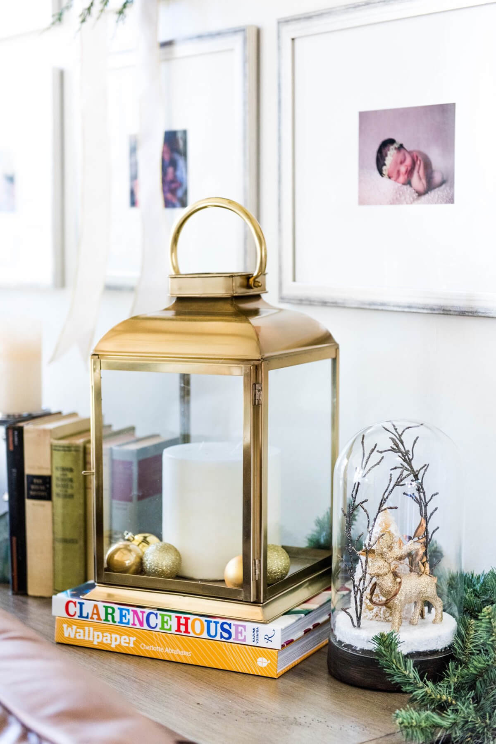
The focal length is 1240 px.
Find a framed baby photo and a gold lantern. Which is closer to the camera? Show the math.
Framed baby photo: pixel (189, 149), depth ≈ 179.6 cm
Gold lantern: pixel (217, 445), depth ≈ 149.6 cm
Depths: 149.6 < 179.6
Closer to the camera: gold lantern
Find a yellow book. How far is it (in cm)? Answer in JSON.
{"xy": [191, 646], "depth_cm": 139.0}
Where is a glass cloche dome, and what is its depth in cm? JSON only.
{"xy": [393, 548], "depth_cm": 133.8}
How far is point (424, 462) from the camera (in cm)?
139.1
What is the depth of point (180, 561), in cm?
144.9
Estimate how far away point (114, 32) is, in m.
1.86
